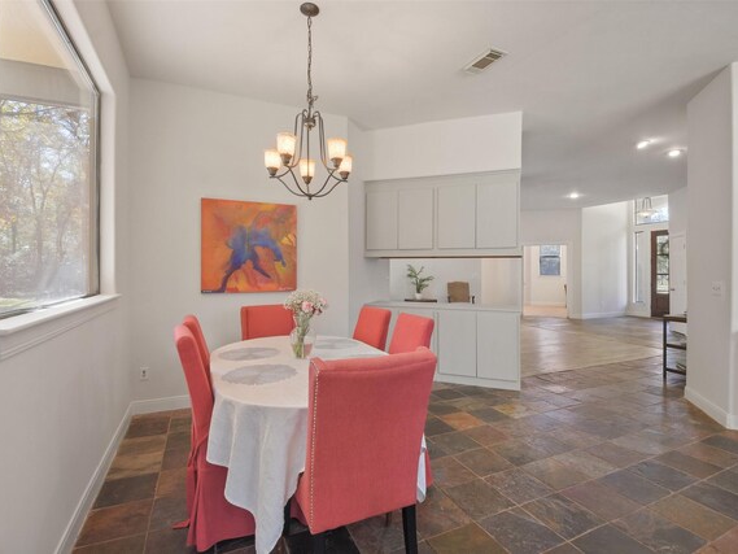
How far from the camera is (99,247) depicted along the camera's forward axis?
2581 mm

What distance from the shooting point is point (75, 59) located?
212cm

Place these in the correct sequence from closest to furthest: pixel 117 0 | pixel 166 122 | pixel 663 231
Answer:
pixel 117 0 < pixel 166 122 < pixel 663 231

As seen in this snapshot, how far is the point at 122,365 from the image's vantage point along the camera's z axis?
116 inches

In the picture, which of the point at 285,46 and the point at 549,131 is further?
the point at 549,131

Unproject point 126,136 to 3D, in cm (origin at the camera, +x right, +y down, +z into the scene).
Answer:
(-199, -115, 306)

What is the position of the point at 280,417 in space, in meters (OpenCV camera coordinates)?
(-0.34, 0.54, 1.44)

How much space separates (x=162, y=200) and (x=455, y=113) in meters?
3.09

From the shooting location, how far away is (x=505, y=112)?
158 inches

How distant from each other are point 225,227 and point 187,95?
1256mm

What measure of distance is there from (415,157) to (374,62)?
149 centimetres

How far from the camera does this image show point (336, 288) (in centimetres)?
410

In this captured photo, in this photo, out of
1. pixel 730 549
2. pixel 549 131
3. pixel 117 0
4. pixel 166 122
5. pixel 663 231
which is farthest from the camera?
pixel 663 231

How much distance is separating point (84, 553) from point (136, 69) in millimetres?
3397

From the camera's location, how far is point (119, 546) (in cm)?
172

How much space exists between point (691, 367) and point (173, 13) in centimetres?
530

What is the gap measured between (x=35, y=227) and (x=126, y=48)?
2019 millimetres

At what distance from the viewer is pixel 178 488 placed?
2.19m

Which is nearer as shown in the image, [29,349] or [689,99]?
[29,349]

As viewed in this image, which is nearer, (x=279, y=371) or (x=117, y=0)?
(x=279, y=371)

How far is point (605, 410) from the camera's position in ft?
11.2

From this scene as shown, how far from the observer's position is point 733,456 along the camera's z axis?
2.58 meters

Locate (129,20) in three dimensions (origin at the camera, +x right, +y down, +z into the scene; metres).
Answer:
(-1.64, -1.75, 2.53)
